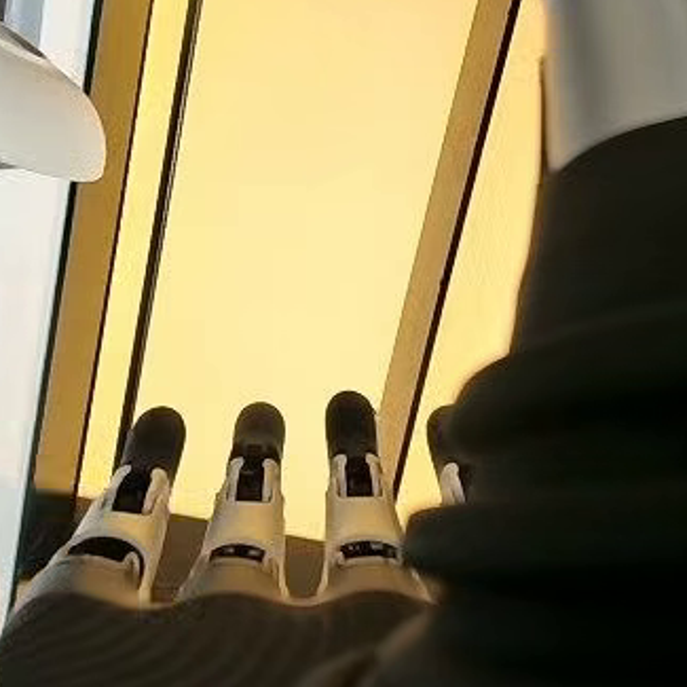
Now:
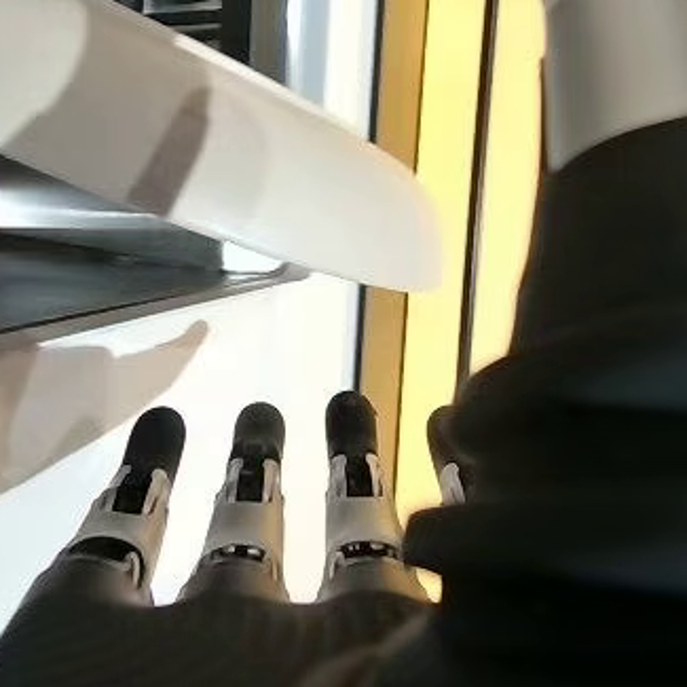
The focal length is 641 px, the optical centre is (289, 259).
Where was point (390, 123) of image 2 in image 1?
[118, 32]
